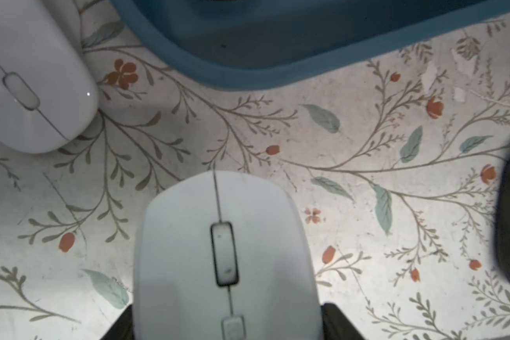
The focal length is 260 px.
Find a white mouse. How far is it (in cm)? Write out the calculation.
Pixel: (227, 325)
Edge pixels: (134, 287), (315, 287)
Size in the image = 315 - 134 = 181 px
True size: about 5.4 cm
Distance = focal length * true size / size in the image = 260 * 5.4 / 181 = 7.8 cm
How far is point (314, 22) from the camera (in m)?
0.150
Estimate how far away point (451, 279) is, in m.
0.175
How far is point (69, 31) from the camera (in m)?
0.138
